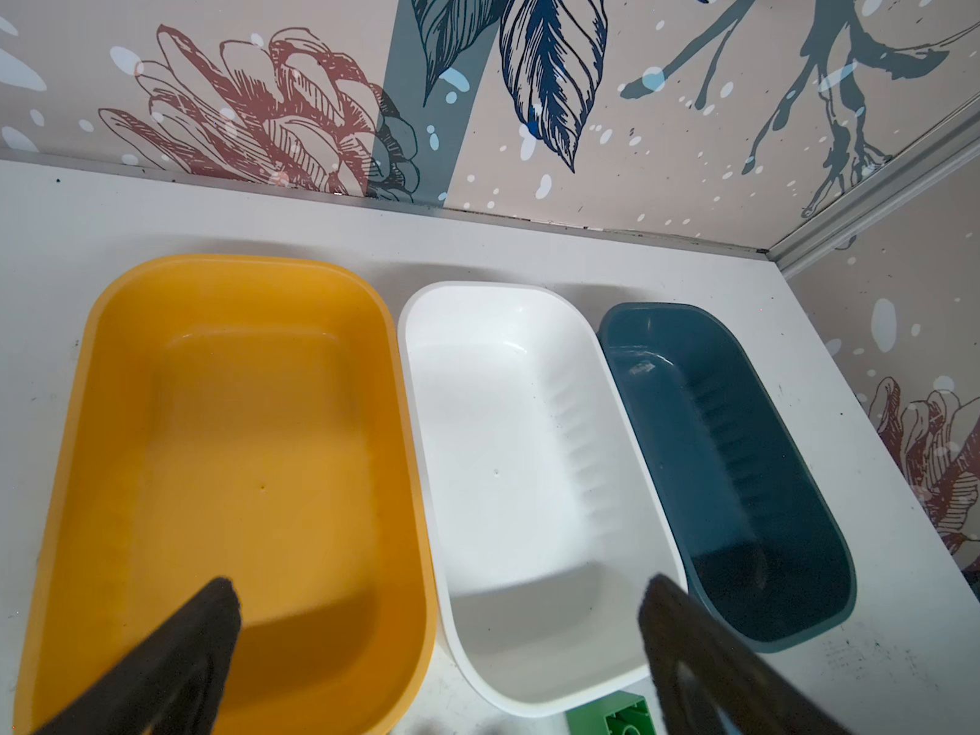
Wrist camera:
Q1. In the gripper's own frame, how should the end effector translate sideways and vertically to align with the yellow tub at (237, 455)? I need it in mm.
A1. Move the gripper 125 mm to the left and 82 mm down.

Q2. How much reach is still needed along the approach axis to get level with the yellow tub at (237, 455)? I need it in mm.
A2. That'd be 150 mm.

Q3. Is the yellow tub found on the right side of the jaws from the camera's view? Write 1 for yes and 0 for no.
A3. 0

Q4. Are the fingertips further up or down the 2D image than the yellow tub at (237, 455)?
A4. In the 2D image, the fingertips appear further down.

